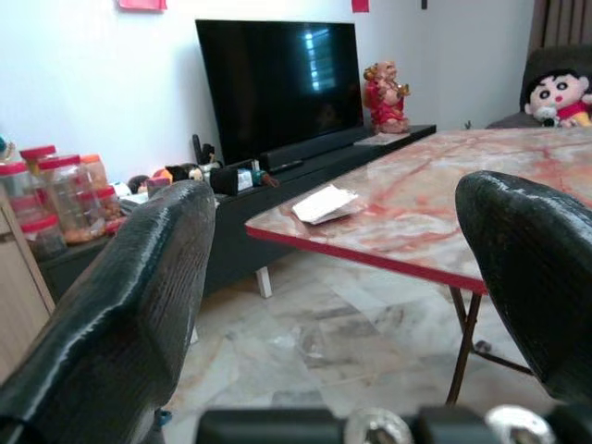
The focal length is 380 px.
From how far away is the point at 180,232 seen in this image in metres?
0.071

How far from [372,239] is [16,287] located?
82.9cm

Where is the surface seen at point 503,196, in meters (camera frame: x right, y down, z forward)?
(0.044, -0.004, 0.079)

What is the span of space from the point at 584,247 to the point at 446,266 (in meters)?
0.353

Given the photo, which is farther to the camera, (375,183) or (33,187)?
(33,187)

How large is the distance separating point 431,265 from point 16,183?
1077 mm

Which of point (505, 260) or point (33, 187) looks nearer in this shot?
point (505, 260)

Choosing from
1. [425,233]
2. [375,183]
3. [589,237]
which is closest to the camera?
[589,237]

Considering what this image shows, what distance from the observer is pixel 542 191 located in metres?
0.075

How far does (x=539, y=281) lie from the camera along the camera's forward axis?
69 millimetres

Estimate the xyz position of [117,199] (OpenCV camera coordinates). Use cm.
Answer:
(-62.3, -6.0, 131.1)

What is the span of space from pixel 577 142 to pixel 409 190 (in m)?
0.444

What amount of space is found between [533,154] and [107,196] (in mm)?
1219

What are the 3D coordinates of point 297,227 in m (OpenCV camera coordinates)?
(0.003, 0.016, 0.574)

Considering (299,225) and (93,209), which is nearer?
(299,225)

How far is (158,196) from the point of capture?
8.0cm

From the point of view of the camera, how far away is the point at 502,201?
0.079 m

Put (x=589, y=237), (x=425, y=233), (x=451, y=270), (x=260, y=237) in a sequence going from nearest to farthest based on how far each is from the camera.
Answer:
(x=589, y=237) < (x=451, y=270) < (x=425, y=233) < (x=260, y=237)

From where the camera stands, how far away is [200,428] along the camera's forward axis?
1.93 inches

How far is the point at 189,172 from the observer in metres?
1.562

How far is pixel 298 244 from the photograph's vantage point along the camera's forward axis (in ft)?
1.757

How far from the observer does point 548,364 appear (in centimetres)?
7.0

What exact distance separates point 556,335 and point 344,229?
466mm
